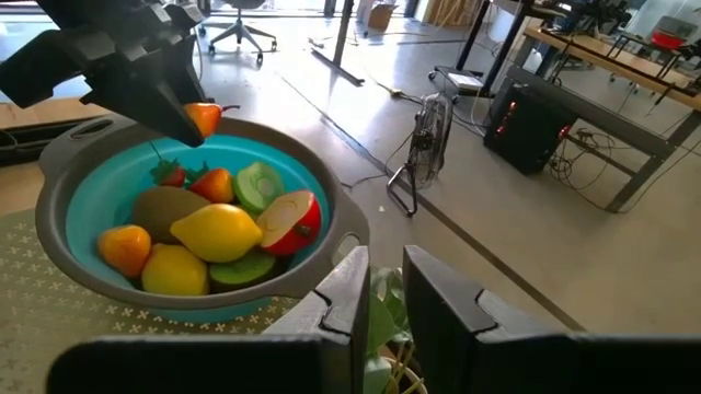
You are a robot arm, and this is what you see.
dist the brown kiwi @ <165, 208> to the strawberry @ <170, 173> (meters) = 0.044
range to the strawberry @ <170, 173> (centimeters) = 30.3
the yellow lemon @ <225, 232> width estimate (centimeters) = 4.7
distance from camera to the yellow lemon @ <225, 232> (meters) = 0.250
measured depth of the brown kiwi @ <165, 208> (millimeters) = 273
